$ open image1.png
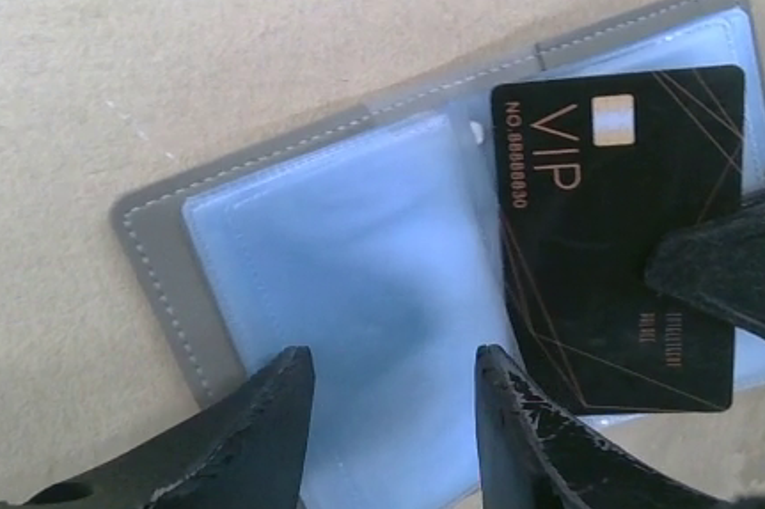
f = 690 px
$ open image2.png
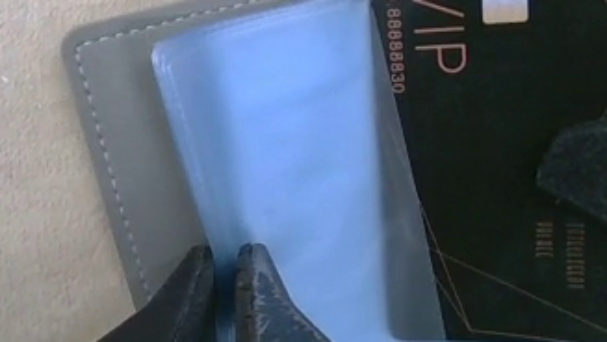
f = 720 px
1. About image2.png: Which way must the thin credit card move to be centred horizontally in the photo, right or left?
left
